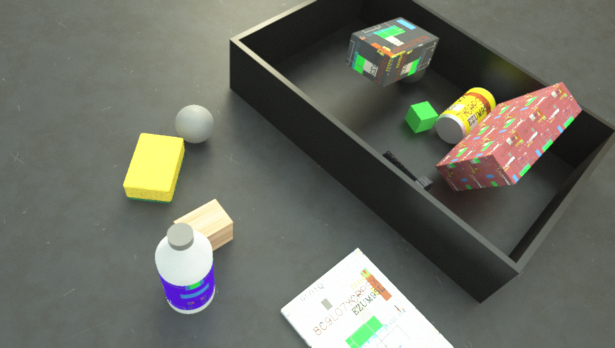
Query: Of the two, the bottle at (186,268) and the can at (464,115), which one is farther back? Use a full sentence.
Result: Checking the bottle at (186,268) against the can at (464,115), the farther from the camera turns out to be the can.
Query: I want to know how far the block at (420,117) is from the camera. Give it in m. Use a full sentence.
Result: As far as I can tell, the block at (420,117) is 0.878 m from the camera.
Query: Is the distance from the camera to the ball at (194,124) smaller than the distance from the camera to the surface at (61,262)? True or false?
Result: False
